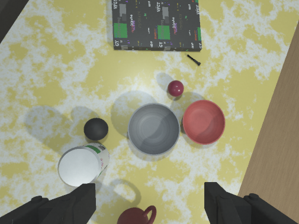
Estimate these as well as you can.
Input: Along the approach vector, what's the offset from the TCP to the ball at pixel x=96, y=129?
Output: 26.1 centimeters.
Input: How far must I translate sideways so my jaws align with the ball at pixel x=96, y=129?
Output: Left: 14.0 centimeters.
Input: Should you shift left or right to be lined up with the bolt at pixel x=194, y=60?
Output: Right.
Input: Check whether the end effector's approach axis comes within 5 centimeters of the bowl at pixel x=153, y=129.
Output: Yes.
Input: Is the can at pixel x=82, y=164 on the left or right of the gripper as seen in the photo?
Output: Left.
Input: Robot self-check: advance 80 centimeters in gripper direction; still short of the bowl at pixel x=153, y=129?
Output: No.
